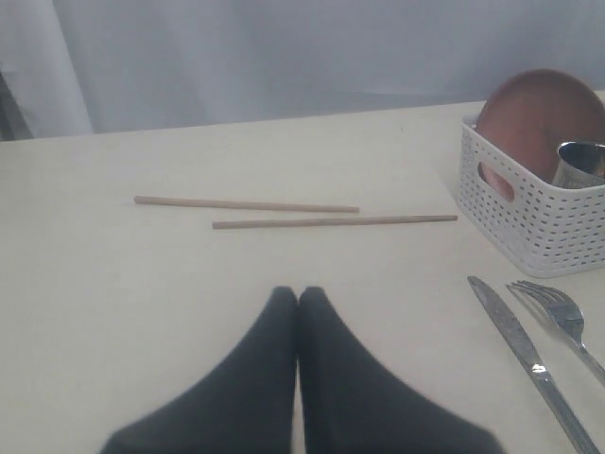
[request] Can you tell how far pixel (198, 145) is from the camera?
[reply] 0.623 m
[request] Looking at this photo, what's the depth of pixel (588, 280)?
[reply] 0.383 m
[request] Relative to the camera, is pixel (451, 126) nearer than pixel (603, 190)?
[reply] no
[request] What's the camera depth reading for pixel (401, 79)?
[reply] 0.728 m
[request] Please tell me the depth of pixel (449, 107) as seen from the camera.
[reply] 0.690 m
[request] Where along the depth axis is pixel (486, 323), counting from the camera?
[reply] 0.349 m
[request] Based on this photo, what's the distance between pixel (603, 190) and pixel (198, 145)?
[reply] 0.461 m
